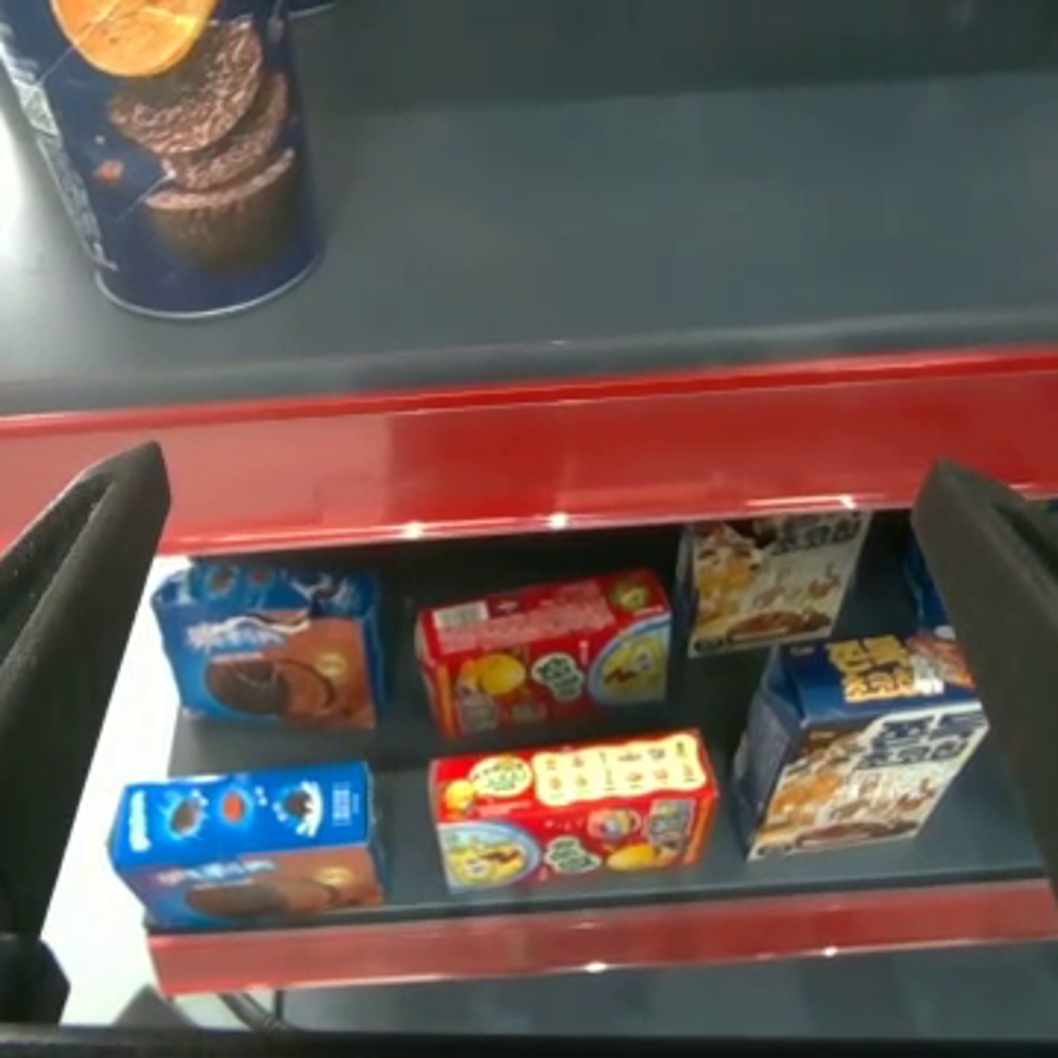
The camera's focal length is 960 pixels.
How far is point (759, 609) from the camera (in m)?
0.584
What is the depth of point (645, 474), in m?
0.246
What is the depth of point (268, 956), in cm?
53.8
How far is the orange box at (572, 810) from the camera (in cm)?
50.2
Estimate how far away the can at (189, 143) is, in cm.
22.7
